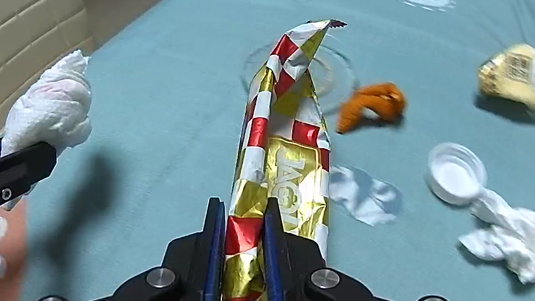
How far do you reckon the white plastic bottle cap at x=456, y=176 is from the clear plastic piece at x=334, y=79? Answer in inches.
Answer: 4.6
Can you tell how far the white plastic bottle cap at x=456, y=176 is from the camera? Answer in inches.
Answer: 7.7
